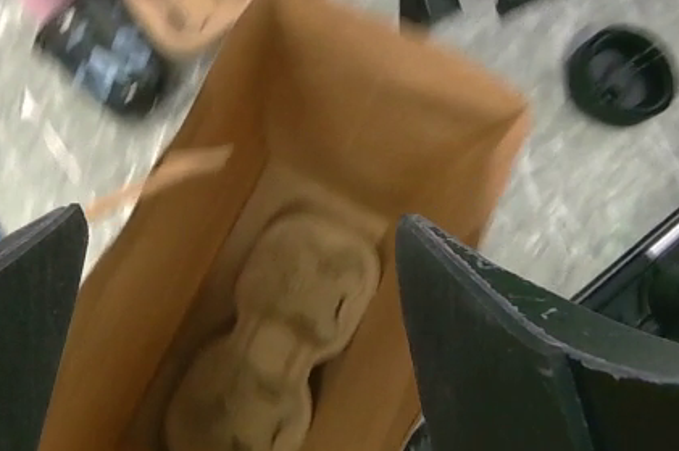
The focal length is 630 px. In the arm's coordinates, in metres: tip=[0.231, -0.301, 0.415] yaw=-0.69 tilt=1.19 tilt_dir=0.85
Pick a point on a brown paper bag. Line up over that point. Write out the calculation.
Brown paper bag: pixel (360, 124)
Where the gripper would land: (216, 312)
Offset right in the image ~ 0.076 m
Offset up in the image ~ 0.095 m
Image right, in the arm's axes = (cos(yaw), sin(yaw)) = (cos(-0.69), sin(-0.69)) = (0.771, -0.637)
Image up, in the arm's axes = (-sin(yaw), cos(yaw)) = (0.637, 0.771)
Move = offset right * image right + offset up * image up = 0.076 * (0.771, -0.637) + 0.095 * (0.637, 0.771) = (0.119, 0.025) m
Target = tip + move = (0.231, -0.301) + (0.119, 0.025) = (0.350, -0.276) m
Length of the move = sqrt(0.119**2 + 0.025**2) = 0.122 m
Lined up before moving (within 0.02 m)? 0.122 >= 0.02, so no
